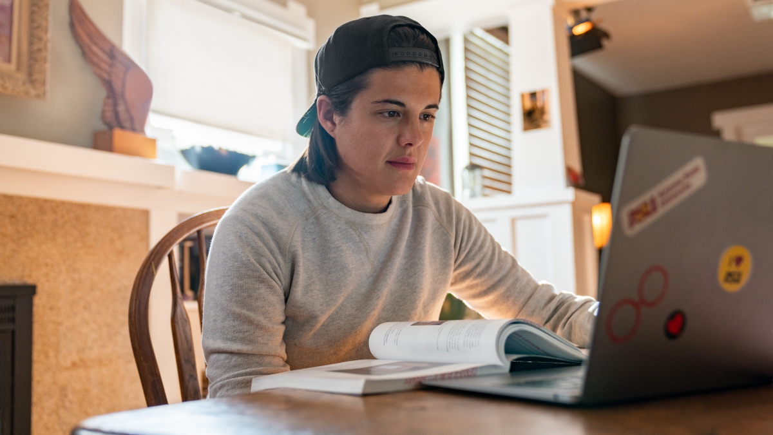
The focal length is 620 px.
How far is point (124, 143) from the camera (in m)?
2.102
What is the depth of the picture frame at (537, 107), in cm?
318.8
